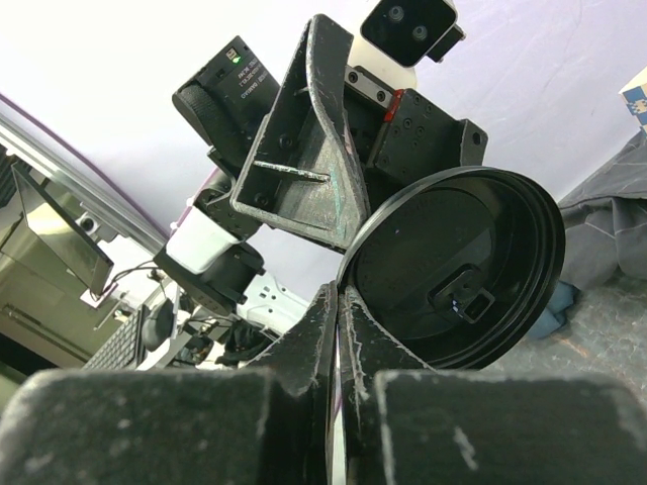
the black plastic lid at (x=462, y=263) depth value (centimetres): 17.7
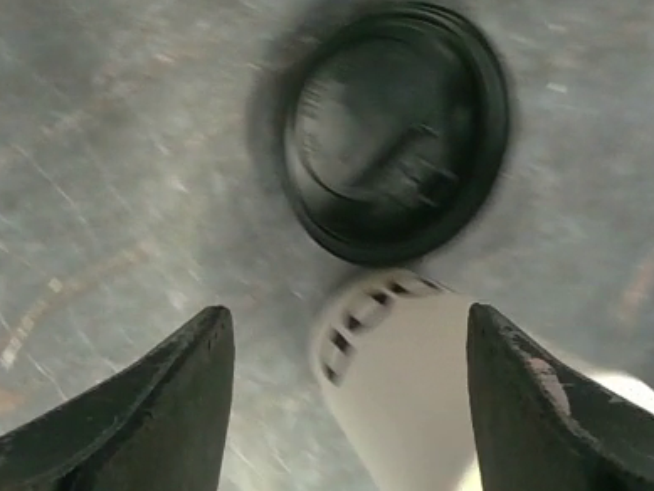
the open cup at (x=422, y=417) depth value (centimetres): 21.1
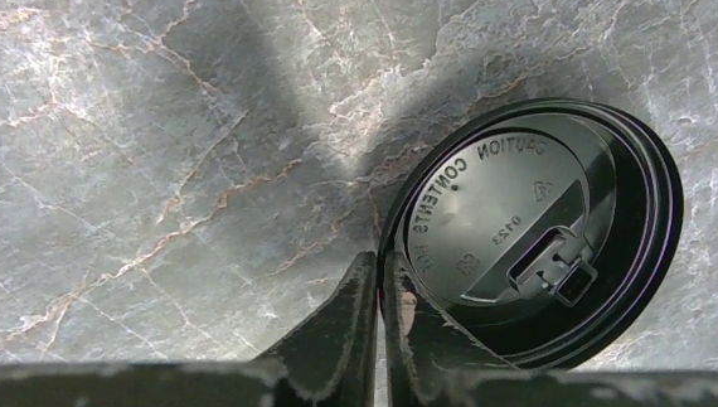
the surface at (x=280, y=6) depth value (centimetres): 12.1
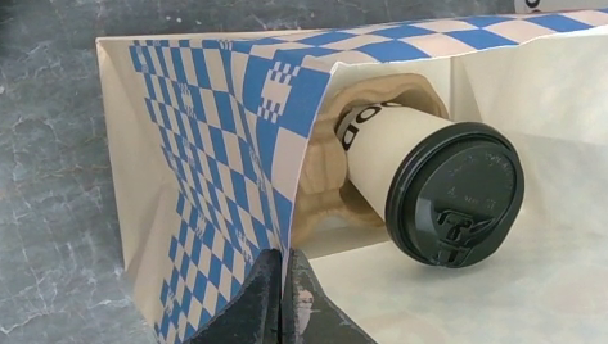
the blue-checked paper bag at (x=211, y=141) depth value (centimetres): 17.8
